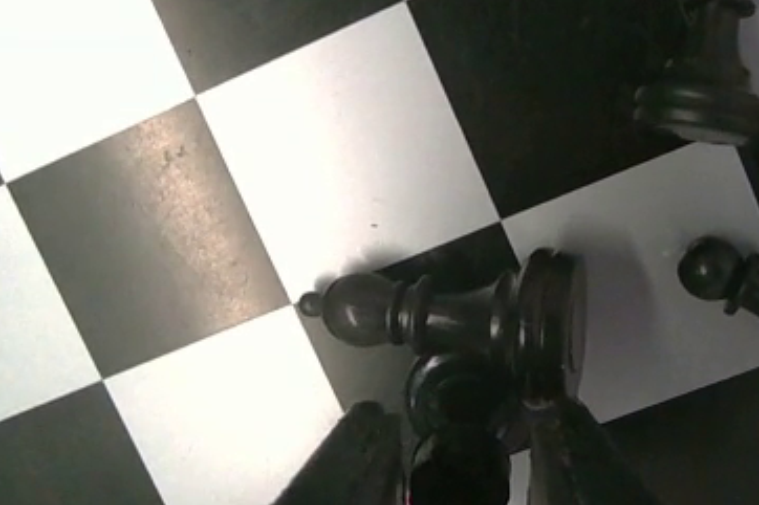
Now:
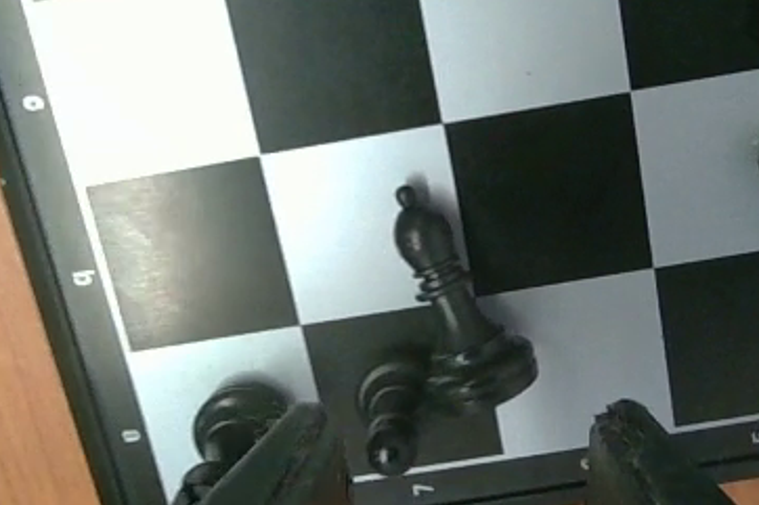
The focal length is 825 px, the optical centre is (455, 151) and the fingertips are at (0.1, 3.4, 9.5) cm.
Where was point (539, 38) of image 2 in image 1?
[378, 182]
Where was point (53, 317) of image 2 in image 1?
out of view
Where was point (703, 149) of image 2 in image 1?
[611, 271]
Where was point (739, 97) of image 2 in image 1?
[637, 199]
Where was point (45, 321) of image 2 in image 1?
out of view
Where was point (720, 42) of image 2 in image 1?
[594, 138]
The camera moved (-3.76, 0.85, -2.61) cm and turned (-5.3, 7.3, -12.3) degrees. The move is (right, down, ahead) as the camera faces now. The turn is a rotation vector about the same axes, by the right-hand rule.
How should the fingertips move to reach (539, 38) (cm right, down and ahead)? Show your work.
Same point in image 1: (378, 182)
Lens distortion: small
Without the rotation = (378, 182) rotated by (5.3, -7.3, 12.3) degrees = (274, 77)
Shift in x = 274 - 539 = -265 px
Pixels from centre = 274 - 455 = -181 px
Depth = (focal length * move right - pixels from centre * move ahead) / shift = (825 * (-3.76) - (-181) * (-2.61)) / (-265) = (-3102 - 472.41) / (-265) = -3574.41 / (-265) = 13.5 cm
Right of the camera = (x - centre x) * depth / focal length = (539 - 455) * 13.5 / 825 = 1.4 cm
Down from the camera = (y - centre y) * depth / focal length = (38 - 151) * 13.5 / 825 = -1.8 cm
From the fingertips = (right, down, depth) - fingertips = (1.4, -1.8, 13.5) - (0.1, 3.4, 9.5) = (1.3, -5.2, 4.0) cm
Between the fingers? no
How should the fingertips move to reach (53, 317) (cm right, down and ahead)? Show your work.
Same point in image 1: out of view, so can't triangulate
Depth ≈ 14.5 cm
Right of the camera = (x - centre x) * depth / focal length = (53 - 455) * 14.5 / 825 = -7.1 cm
Down from the camera = (y - centre y) * depth / focal length = (317 - 151) * 14.5 / 825 = 2.9 cm
From the fingertips = (right, down, depth) - fingertips = (-7.1, 2.9, 14.5) - (0.1, 3.4, 9.5) = (-7.2, -0.5, 5.0) cm
Between the fingers? no
